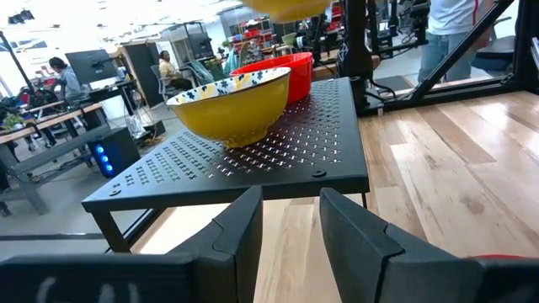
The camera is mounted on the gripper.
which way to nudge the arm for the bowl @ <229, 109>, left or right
left
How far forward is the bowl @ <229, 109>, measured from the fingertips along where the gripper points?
12.8 centimetres
